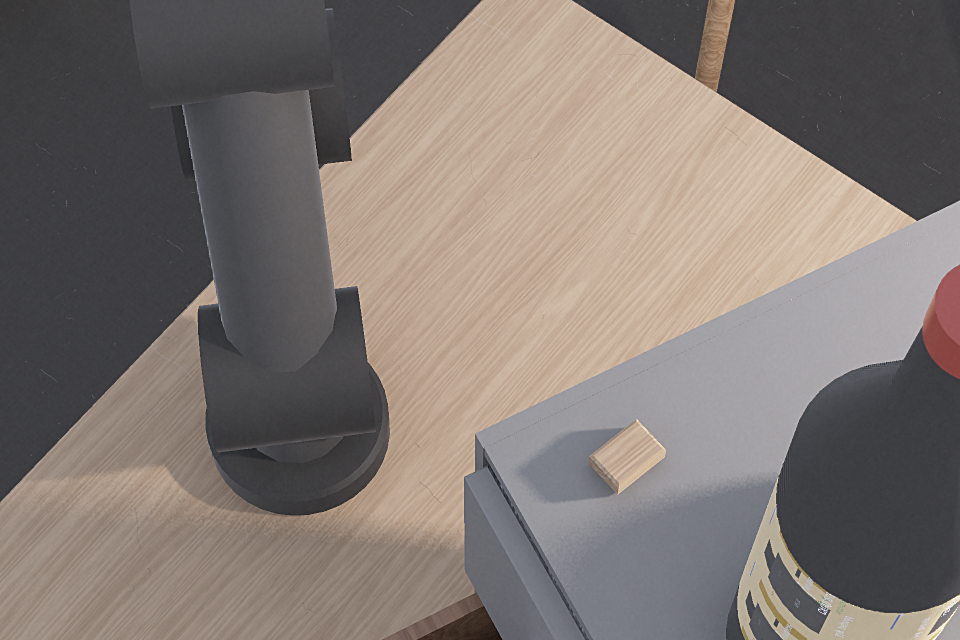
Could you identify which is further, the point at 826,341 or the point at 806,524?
the point at 826,341

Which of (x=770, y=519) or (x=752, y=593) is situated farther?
(x=752, y=593)

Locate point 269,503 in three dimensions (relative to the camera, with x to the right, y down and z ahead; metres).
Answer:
(-0.148, 0.129, 1.396)

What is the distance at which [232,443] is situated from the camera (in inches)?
51.95

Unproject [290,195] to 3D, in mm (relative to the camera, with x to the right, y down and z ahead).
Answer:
(-116, -76, 1211)

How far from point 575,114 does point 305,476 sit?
14.95 inches

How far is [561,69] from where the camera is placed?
1586mm

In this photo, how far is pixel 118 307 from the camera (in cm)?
232.3

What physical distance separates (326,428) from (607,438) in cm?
49.4

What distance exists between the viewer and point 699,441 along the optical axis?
33.56 inches

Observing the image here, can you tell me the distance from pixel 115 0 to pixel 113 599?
1.298 m

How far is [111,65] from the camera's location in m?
2.474

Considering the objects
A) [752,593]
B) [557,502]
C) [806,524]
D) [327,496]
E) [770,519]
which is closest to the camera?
[806,524]

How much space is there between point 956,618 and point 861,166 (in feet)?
5.401

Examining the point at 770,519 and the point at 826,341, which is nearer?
the point at 770,519

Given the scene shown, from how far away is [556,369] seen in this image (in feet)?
4.813

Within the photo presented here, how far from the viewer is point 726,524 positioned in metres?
0.836

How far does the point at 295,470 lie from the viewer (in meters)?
1.393

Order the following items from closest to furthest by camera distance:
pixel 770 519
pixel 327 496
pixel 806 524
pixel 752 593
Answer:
pixel 806 524 < pixel 770 519 < pixel 752 593 < pixel 327 496

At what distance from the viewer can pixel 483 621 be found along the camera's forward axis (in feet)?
3.331

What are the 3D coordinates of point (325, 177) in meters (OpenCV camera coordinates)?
(-0.120, -0.111, 1.540)

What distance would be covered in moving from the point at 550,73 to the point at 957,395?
1047 millimetres

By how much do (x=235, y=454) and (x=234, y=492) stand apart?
38 millimetres
